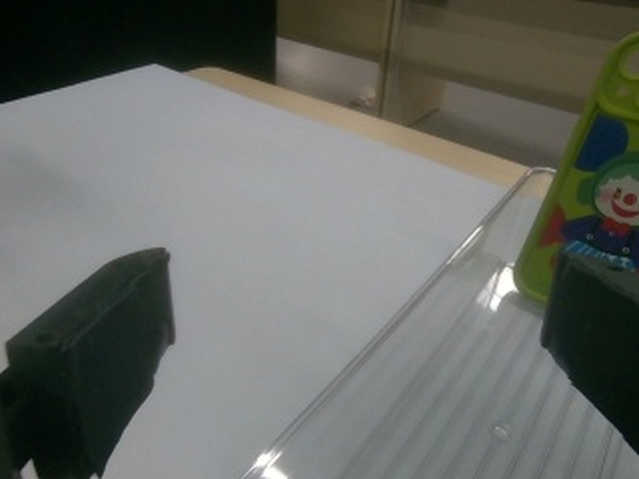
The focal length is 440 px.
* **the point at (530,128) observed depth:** 2.067 metres.
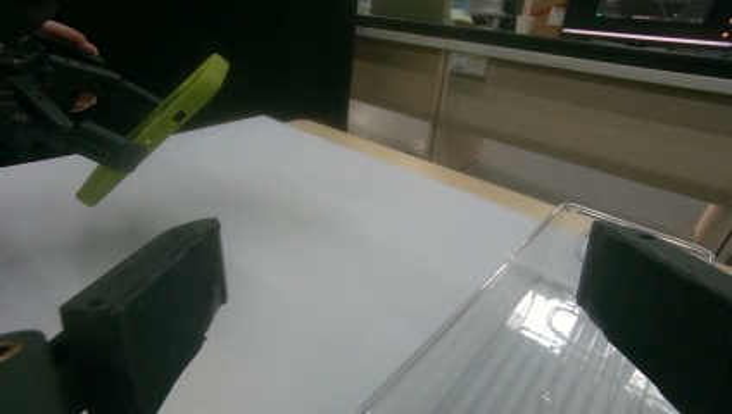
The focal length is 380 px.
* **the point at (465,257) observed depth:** 0.360 metres.
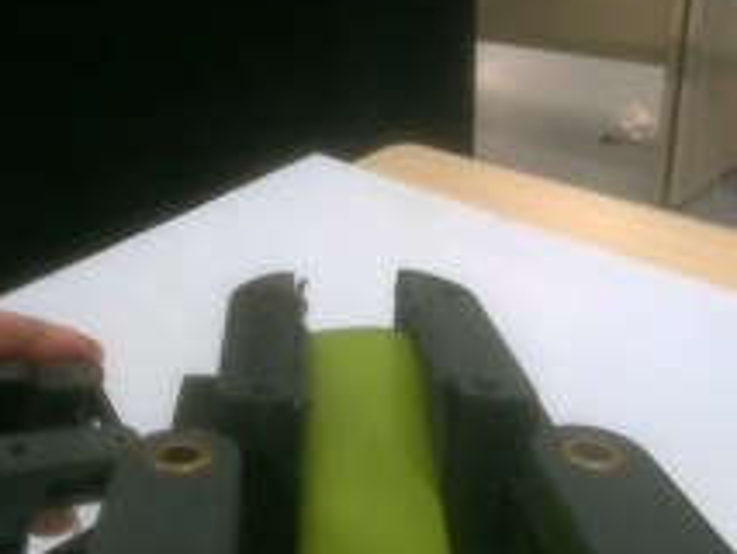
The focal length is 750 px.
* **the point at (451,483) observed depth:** 0.084 metres.
